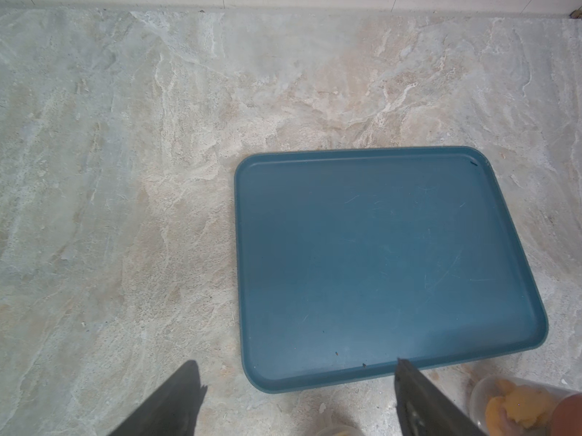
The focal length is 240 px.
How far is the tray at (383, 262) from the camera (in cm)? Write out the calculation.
Physical size ≈ 37.3 cm
Edge pixels: (237, 274), (525, 259)
Apparent size = sqrt((525 - 237)^2 + (274 - 259)^2) = 288 px
Distance = focal length * physical size / apparent size = 240 * 37.3 / 288 = 31.1 cm
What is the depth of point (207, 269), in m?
0.281
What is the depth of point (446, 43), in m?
0.442
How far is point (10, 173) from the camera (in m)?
0.288
